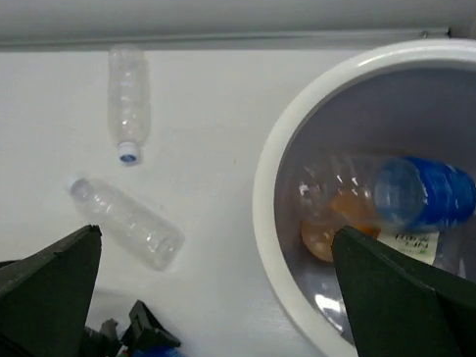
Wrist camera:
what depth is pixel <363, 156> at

I'd say 36.8 cm.

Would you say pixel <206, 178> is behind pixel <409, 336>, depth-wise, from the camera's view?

Yes.

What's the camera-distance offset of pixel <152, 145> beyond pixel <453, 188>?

Pixel <152, 145> is farther by 27.9 cm.

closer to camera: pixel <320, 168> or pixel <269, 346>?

Pixel <320, 168> is closer.

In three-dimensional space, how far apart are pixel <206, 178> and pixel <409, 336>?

50.6 cm or so.

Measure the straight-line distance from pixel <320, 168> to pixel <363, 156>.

About 4.5 cm apart.

